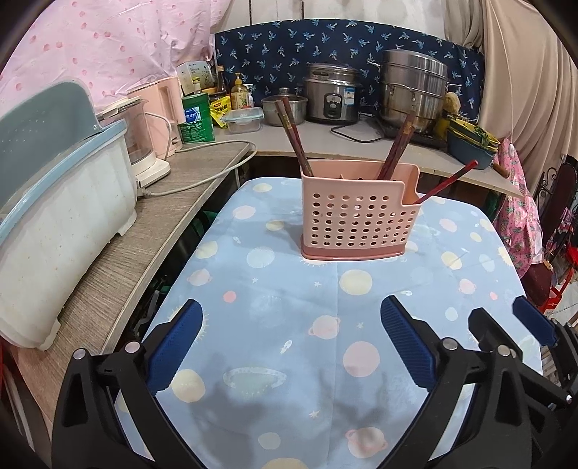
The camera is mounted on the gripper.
**Question:** Give the depth of point (370, 394) relative to the camera.
**Answer:** About 19.8 centimetres.

**Question:** Give me the range from the camera to the tablecloth located at (289, 361).
**Answer:** About 23.9 centimetres.

**Question:** Next, the distance between the tablecloth located at (289, 361) and point (235, 170).
**Answer:** About 57.8 centimetres.

**Question:** Say which is nearer to the lens: point (185, 297) or point (356, 98).
**Answer:** Point (185, 297).

